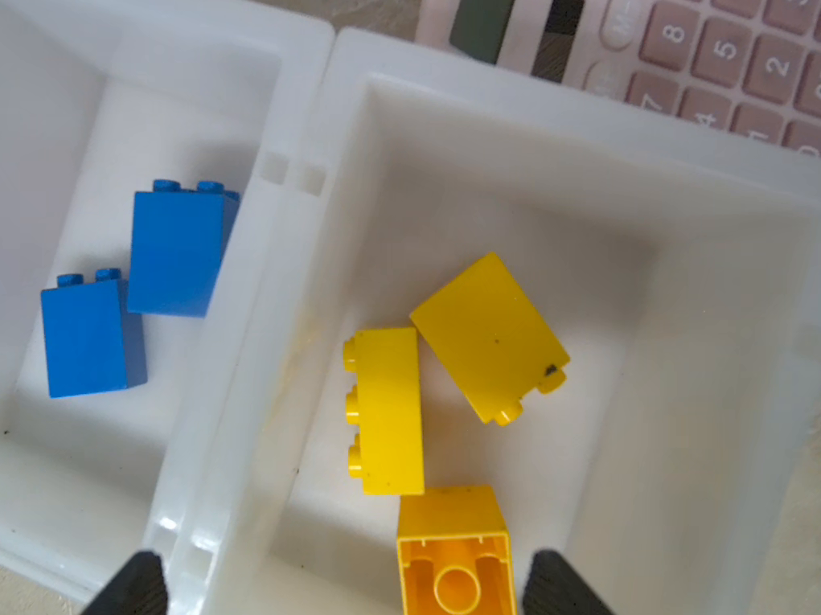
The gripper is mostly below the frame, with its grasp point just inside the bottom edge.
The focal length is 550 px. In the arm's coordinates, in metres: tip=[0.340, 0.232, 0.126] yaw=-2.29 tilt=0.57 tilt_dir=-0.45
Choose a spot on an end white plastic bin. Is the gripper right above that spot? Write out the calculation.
End white plastic bin: pixel (769, 240)
Where the gripper would land: (381, 477)
Error right in the image: about 0.094 m
Error up in the image: about 0.061 m
Image right, in the arm's axes = (cos(yaw), sin(yaw)) = (cos(-2.29), sin(-2.29)) = (-0.659, -0.752)
Image up, in the arm's axes = (-sin(yaw), cos(yaw)) = (0.752, -0.659)
Move = error right * image right + error up * image up = 0.094 * (-0.659, -0.752) + 0.061 * (0.752, -0.659) = (-0.016, -0.111) m
Goal = tip + move = (0.340, 0.232) + (-0.016, -0.111) = (0.324, 0.121) m
Distance to move = sqrt((-0.016)^2 + (-0.111)^2) = 0.112 m
Lined up (within 0.02 m)? 0.112 >= 0.02, so no
